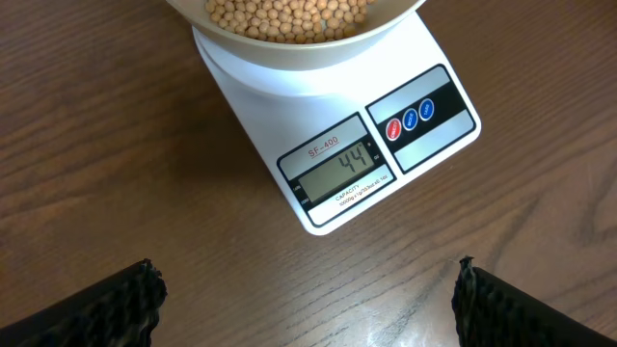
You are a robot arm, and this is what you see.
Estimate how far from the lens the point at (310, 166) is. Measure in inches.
8.4 inches
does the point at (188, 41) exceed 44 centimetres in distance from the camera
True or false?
false
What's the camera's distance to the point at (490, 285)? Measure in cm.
8.3 centimetres
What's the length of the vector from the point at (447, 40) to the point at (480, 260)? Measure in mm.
174 millimetres
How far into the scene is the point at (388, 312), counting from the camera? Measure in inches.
8.8 inches
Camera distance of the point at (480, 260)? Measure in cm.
23.2 centimetres
